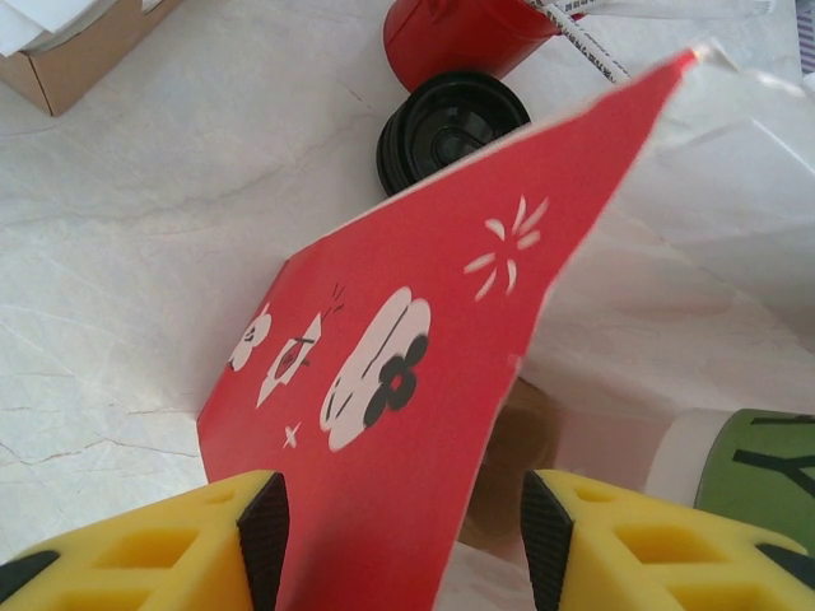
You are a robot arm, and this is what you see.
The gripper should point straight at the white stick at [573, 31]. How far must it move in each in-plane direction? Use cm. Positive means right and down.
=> 8.2, -8.7
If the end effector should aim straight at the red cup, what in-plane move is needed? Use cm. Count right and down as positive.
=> 2.1, -8.7
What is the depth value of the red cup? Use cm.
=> 30.6
